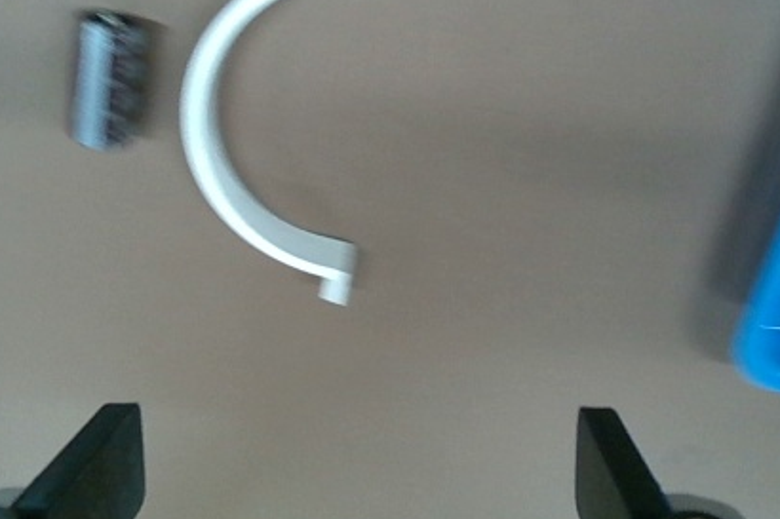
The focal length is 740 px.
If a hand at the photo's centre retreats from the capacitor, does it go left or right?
Right.
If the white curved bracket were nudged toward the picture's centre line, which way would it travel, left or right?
Right.
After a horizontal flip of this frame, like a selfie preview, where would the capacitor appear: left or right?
Right.
